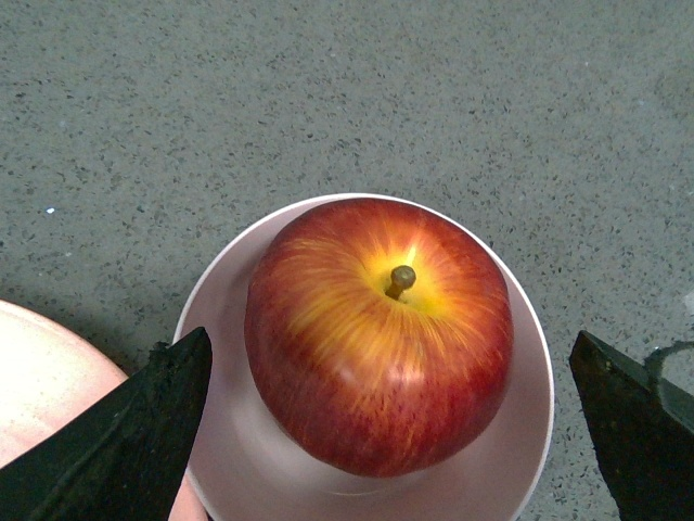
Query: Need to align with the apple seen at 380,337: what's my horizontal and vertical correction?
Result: Jog 0.3 cm left and 0.4 cm up.
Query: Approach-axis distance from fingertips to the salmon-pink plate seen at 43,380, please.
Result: Around 2.5 cm forward.
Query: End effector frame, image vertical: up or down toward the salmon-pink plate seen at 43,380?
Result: The answer is down.
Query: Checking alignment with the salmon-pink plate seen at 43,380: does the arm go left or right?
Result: Left!
